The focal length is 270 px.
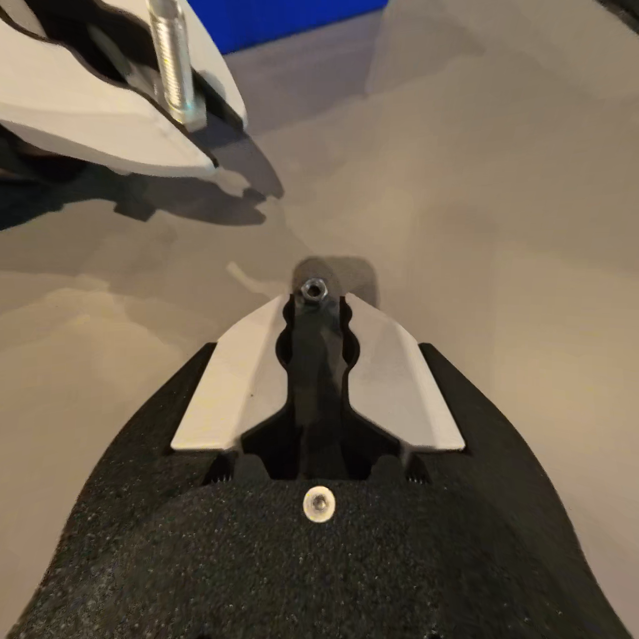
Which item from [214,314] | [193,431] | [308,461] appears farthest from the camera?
[214,314]

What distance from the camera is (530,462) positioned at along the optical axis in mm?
58

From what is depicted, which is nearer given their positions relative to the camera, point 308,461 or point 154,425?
point 154,425

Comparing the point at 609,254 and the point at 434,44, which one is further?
the point at 434,44

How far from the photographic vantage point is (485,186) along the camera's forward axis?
0.568ft

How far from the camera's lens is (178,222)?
6.50 inches

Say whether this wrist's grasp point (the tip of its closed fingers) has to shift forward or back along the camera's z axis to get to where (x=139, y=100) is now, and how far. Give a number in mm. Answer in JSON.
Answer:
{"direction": "back", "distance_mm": 66}

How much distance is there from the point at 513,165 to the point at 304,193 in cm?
14.0

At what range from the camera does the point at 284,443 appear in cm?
7.3

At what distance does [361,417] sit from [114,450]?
58 millimetres

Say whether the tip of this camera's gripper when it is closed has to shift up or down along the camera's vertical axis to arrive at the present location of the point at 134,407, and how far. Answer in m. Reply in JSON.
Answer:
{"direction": "down", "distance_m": 0.055}

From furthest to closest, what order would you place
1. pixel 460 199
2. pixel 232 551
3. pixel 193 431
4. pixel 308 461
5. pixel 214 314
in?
1. pixel 460 199
2. pixel 214 314
3. pixel 308 461
4. pixel 193 431
5. pixel 232 551

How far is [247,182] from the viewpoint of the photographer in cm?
17.4

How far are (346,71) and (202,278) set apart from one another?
0.626ft

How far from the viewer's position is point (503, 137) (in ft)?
0.604

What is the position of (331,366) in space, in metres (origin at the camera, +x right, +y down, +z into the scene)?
(0.006, 0.025, 0.142)

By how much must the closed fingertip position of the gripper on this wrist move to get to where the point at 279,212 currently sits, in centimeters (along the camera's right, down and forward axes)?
(-2.5, -5.6, 2.5)

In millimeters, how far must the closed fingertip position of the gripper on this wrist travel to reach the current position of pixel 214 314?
59

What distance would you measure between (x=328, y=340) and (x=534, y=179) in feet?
0.564

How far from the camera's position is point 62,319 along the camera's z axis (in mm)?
148

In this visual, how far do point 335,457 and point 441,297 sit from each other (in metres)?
0.103

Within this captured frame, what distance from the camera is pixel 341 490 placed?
0.164 feet

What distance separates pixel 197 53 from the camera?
0.274ft

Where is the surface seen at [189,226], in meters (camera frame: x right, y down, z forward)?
(-0.080, -0.057, 0.164)

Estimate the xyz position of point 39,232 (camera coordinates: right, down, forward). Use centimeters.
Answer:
(-17.0, -5.3, 16.3)

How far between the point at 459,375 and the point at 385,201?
128mm

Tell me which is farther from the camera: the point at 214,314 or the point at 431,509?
the point at 214,314
